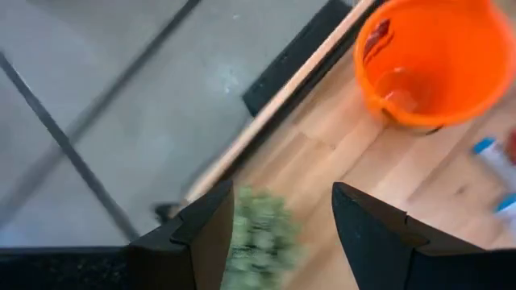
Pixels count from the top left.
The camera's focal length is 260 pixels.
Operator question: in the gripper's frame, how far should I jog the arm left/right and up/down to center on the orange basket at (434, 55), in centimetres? Move the gripper 24.3 centimeters right and 5.3 centimeters up.
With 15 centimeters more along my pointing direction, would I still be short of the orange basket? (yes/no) Yes.
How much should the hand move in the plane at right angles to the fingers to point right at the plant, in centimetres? Roughly 0.6 centimeters left and 16.3 centimeters down.
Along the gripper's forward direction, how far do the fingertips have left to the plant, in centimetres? 15.1 centimeters along the approach axis.
